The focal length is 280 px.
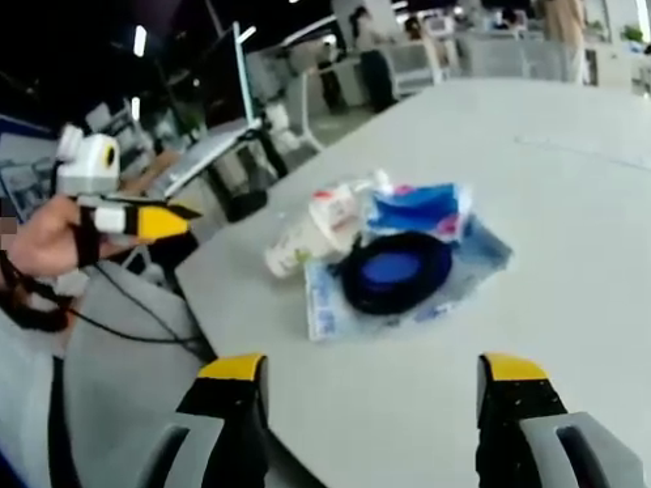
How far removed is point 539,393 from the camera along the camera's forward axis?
0.060 m

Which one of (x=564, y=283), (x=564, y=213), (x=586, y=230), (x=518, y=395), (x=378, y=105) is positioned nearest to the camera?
(x=518, y=395)

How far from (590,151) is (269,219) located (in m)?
0.601

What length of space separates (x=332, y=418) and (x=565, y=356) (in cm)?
19.9

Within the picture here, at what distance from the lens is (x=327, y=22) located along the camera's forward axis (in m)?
3.323

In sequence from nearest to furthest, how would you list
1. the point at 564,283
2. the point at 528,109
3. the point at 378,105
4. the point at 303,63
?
the point at 564,283, the point at 528,109, the point at 378,105, the point at 303,63

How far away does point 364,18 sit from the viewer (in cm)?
267.1

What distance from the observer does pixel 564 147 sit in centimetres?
32.9

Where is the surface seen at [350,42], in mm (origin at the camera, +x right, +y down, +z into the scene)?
(269, -2885, 3222)

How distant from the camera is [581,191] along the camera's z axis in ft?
0.816

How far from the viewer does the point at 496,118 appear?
0.496m

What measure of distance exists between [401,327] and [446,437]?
112 millimetres

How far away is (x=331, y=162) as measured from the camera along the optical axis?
0.596m

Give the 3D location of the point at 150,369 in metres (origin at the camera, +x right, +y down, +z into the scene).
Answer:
(-0.229, 0.159, 0.278)

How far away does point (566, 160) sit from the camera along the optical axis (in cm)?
30.3

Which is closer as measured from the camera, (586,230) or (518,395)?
(518,395)

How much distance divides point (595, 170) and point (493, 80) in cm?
72.5

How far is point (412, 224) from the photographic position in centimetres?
32.1

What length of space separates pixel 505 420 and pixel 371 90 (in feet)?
12.165

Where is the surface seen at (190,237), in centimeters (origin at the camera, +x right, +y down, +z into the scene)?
(-81.4, -3.2, 152.7)

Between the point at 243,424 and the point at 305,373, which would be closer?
the point at 243,424

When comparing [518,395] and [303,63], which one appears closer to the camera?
[518,395]

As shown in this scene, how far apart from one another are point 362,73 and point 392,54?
1.059 meters
